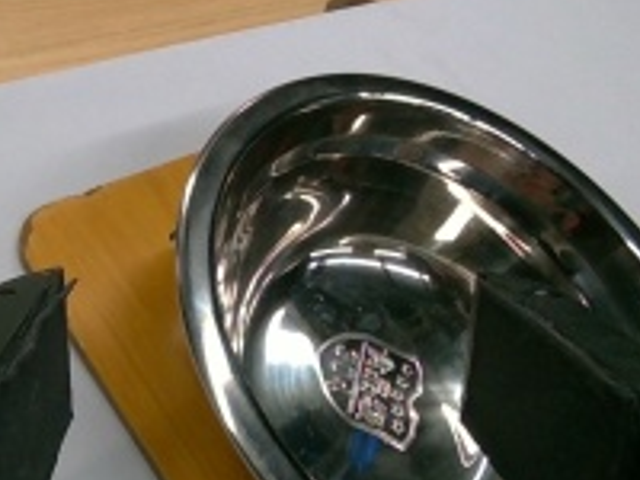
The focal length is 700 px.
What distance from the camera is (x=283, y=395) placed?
17.6 centimetres

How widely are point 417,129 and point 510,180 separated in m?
0.03

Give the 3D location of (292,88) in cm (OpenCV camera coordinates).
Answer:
(-0.7, -3.7, 17.4)

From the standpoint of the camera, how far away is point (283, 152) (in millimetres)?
174

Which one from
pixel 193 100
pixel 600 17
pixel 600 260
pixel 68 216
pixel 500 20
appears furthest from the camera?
pixel 600 17

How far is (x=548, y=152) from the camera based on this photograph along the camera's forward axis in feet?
0.67

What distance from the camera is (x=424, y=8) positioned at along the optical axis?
0.33 m

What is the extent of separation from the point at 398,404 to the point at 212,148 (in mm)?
88

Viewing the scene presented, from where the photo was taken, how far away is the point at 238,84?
0.805 ft

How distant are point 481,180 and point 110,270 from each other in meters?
0.11

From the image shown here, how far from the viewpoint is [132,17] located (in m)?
0.28

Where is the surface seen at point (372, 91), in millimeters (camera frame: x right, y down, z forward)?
(13, -38, 187)

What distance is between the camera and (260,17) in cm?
31.2

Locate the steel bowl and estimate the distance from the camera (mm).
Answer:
(379, 283), 208 mm

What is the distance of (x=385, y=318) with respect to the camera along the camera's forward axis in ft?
0.67

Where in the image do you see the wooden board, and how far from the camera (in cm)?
(155, 331), 17.1 cm

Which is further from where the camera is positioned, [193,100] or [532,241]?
[193,100]

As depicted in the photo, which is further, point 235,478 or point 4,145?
point 4,145

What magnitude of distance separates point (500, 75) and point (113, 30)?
0.549 ft
